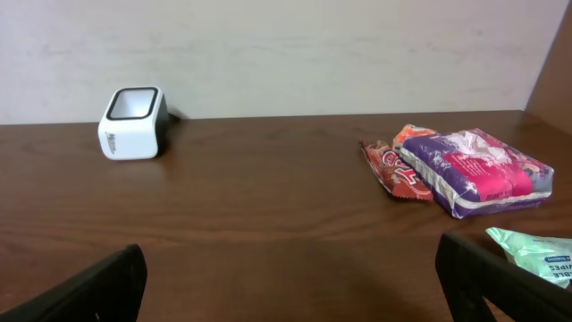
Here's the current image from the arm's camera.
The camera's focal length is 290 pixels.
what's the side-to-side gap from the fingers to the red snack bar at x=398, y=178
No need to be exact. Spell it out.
Six inches right
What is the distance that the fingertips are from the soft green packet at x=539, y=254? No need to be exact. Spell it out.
Eleven inches
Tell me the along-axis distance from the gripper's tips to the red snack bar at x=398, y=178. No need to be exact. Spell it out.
Ten inches
